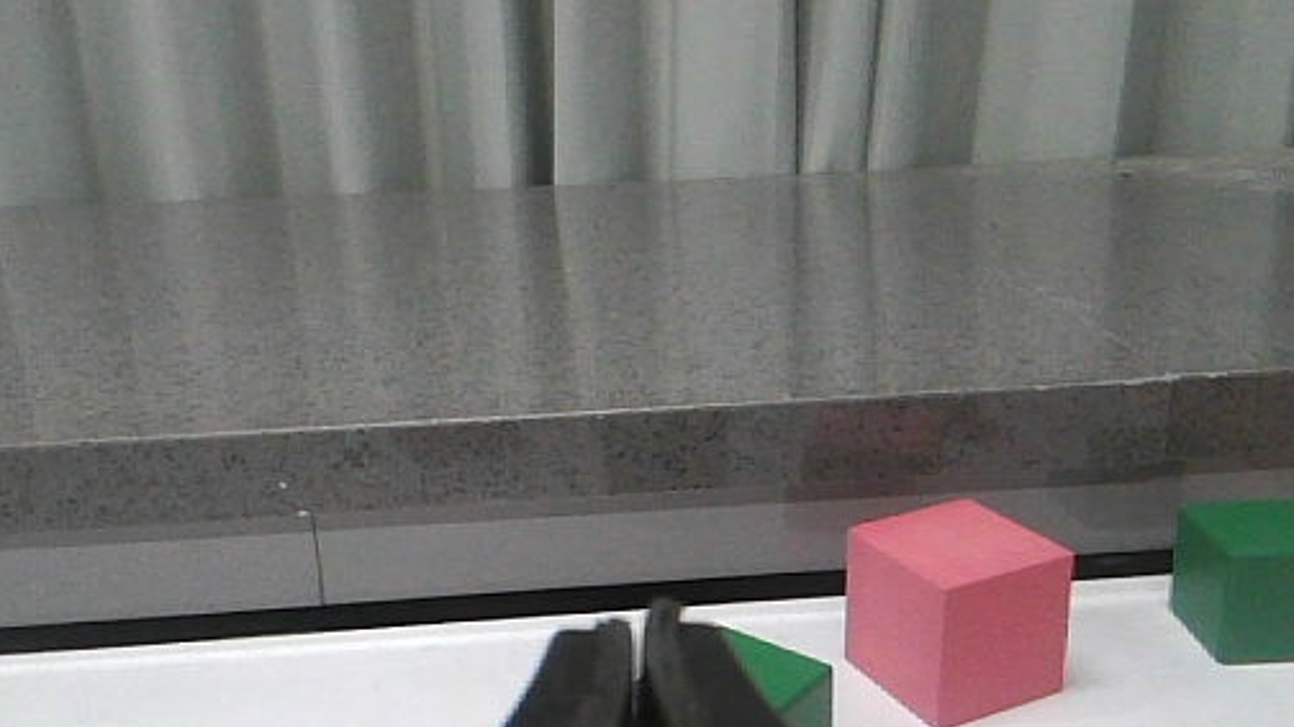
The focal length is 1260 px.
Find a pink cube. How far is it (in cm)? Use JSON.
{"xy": [958, 594], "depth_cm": 45.9}
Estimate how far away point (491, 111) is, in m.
1.079
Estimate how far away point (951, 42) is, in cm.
107.3
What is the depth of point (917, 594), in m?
0.471
